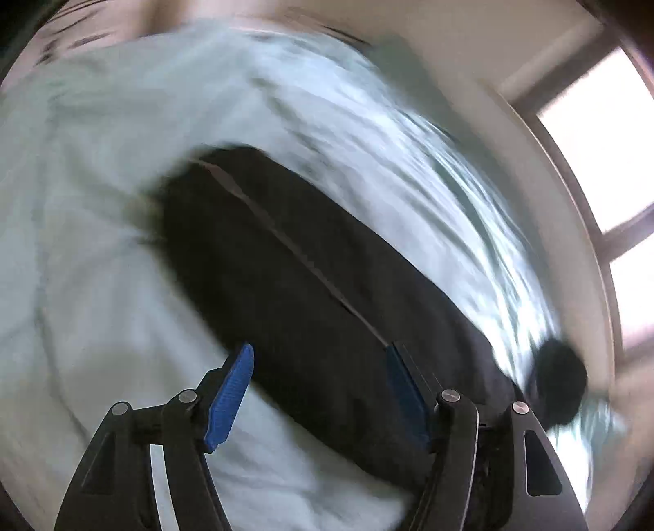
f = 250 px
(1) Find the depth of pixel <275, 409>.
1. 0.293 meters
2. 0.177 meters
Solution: 2
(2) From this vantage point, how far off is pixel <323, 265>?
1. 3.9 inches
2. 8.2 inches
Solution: 2
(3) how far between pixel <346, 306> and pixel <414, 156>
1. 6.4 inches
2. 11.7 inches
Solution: 2
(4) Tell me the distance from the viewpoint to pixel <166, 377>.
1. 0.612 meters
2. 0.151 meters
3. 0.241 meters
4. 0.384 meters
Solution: 2
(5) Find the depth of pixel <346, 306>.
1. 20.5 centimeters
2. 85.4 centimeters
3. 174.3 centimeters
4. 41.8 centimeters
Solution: 1
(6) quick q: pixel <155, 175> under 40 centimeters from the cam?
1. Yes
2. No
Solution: 1
